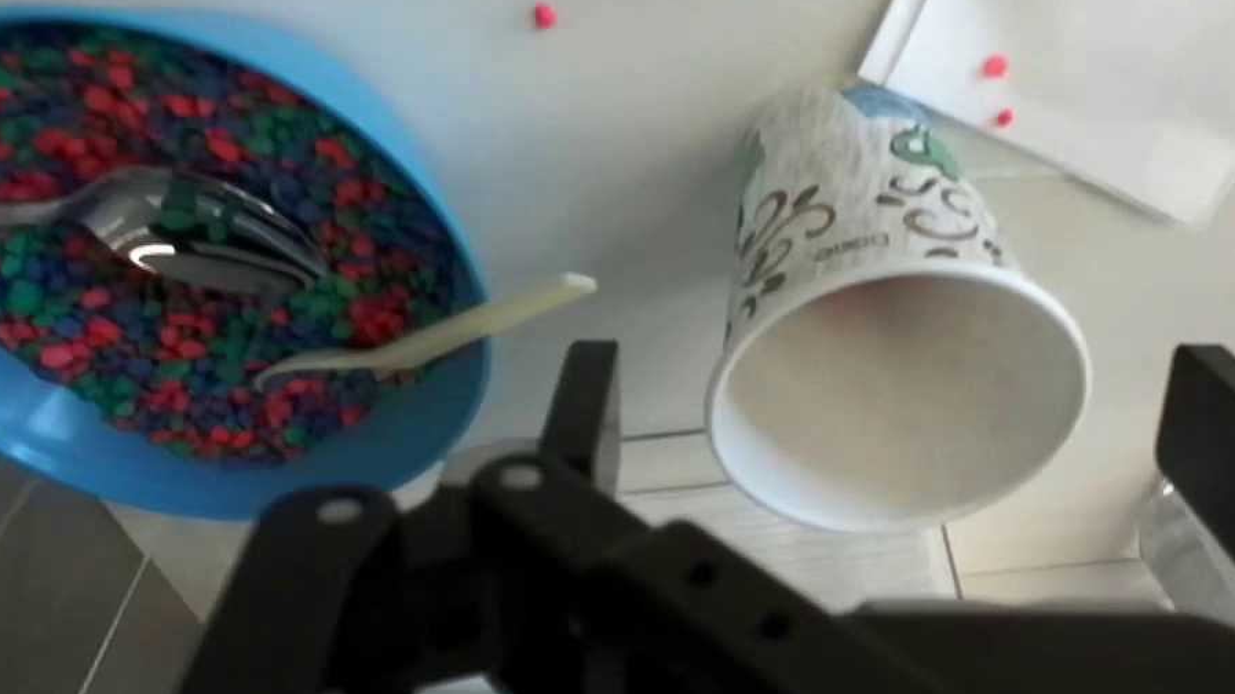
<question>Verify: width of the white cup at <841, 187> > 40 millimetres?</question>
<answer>yes</answer>
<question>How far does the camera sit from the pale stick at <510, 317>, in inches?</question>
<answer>about 10.2 inches</answer>
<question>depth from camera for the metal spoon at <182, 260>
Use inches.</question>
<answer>about 11.4 inches</answer>
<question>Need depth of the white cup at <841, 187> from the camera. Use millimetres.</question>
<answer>about 244 millimetres</answer>
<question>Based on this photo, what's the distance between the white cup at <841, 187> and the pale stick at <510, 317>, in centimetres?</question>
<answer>about 9.0 centimetres</answer>
